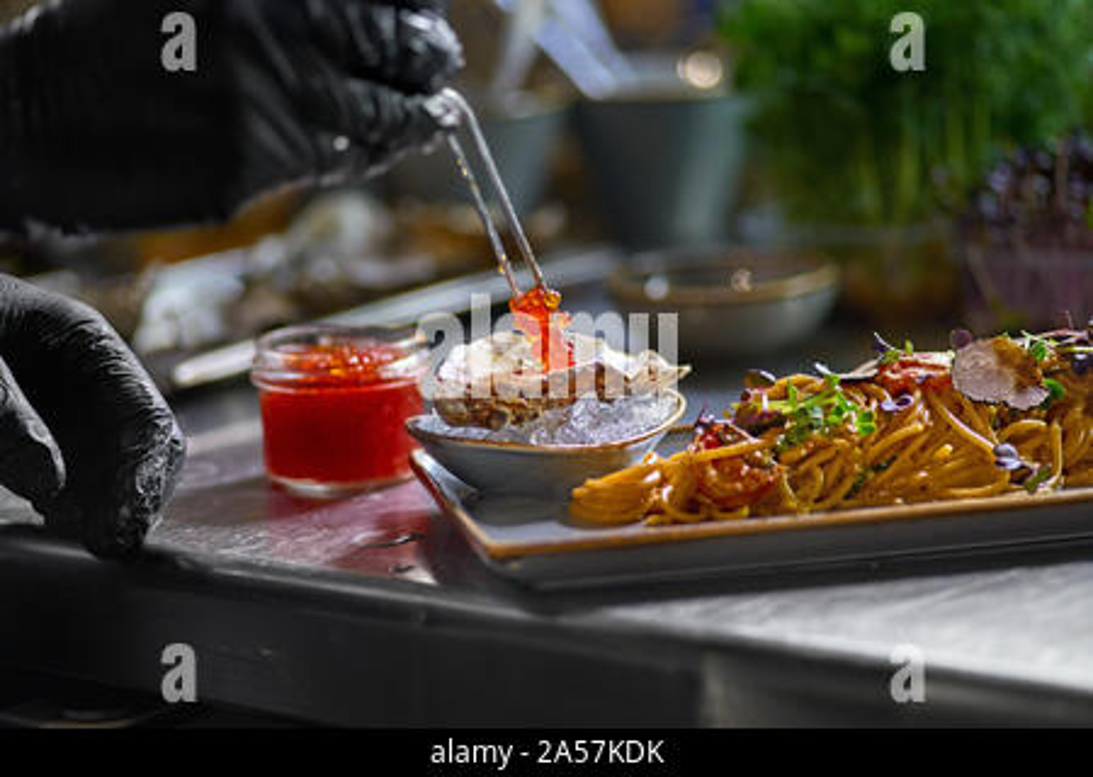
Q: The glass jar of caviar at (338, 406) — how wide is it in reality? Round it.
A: The true width of the glass jar of caviar at (338, 406) is 0.07 m.
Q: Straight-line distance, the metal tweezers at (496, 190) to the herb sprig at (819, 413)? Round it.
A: Between the metal tweezers at (496, 190) and the herb sprig at (819, 413), the distance is 0.16 m.
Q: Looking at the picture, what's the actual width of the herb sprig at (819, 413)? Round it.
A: The herb sprig at (819, 413) is roughly 0.03 m across.
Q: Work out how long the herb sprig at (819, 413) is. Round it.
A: The overall length of the herb sprig at (819, 413) works out to 0.04 m.
